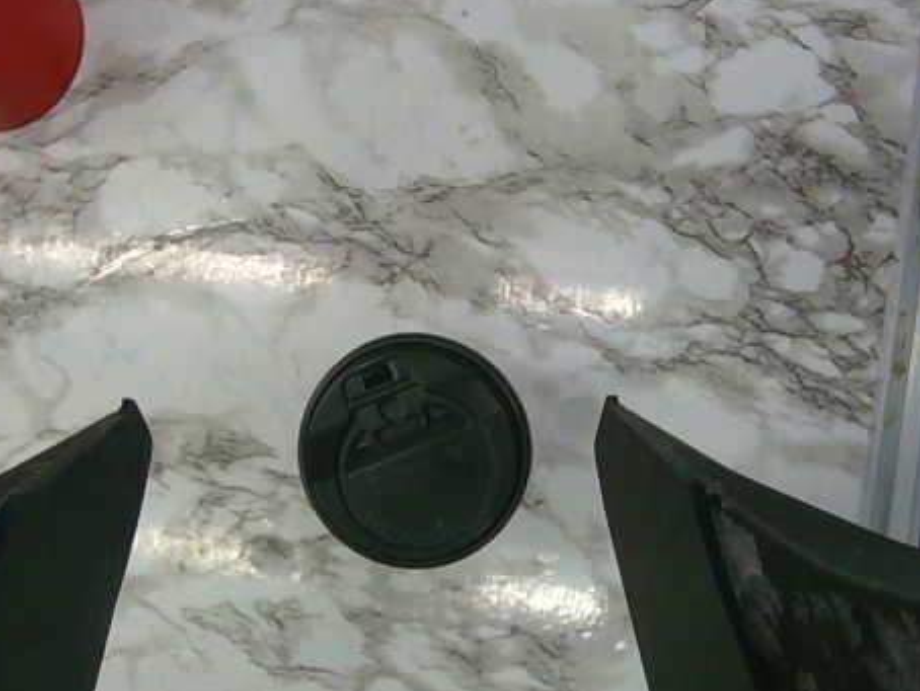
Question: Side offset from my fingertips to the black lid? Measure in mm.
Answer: 10 mm to the right

